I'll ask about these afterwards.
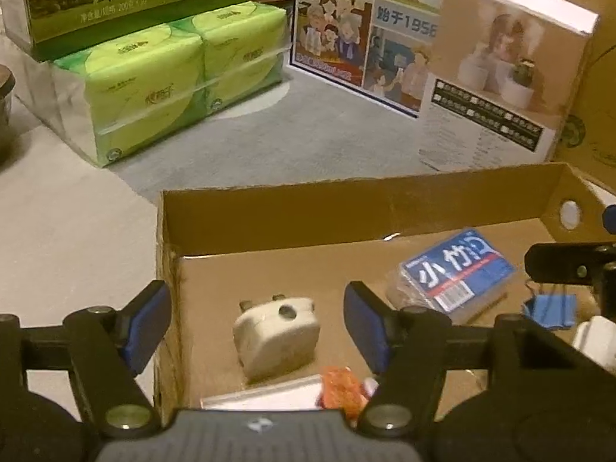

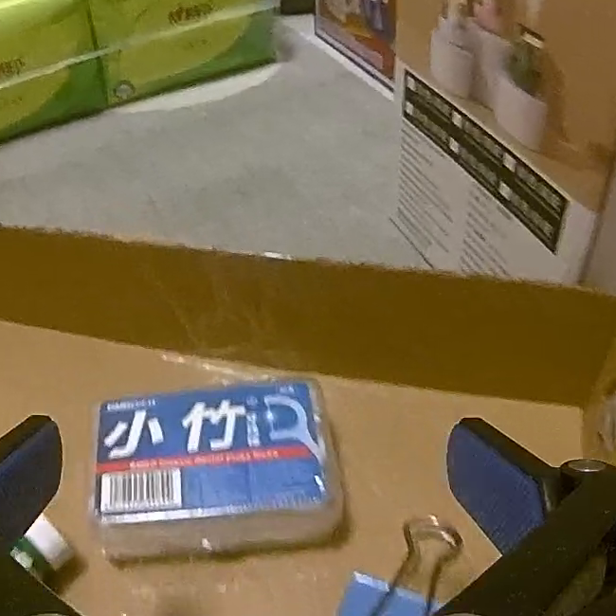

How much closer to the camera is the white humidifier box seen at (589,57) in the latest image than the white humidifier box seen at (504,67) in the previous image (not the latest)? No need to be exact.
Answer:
5 inches
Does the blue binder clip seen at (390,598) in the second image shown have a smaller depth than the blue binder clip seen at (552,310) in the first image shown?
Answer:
yes
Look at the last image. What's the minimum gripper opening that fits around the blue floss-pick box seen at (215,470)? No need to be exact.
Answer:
3 inches
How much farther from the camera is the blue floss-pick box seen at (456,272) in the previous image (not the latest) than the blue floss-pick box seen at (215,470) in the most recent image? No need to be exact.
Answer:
2 inches
